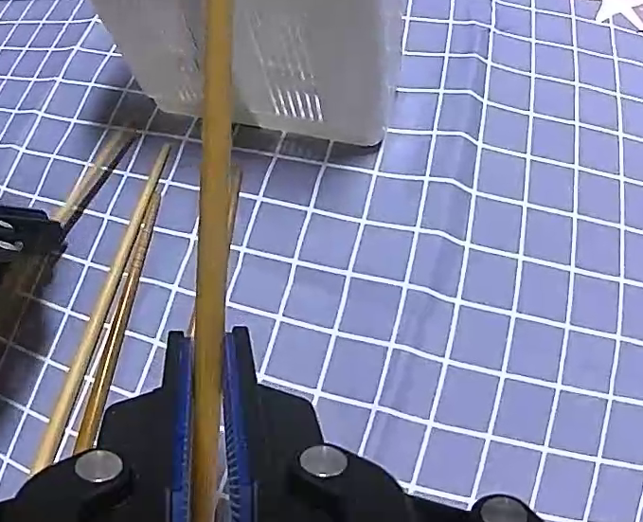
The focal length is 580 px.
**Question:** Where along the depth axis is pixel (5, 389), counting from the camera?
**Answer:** 10.1 in

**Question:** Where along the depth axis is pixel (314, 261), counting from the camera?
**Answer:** 10.6 in

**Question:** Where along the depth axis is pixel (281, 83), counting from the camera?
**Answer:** 10.2 in

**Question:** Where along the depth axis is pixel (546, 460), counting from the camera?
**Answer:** 8.8 in

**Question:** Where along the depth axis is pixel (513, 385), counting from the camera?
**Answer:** 9.4 in

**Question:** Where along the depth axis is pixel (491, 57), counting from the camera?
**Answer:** 12.1 in

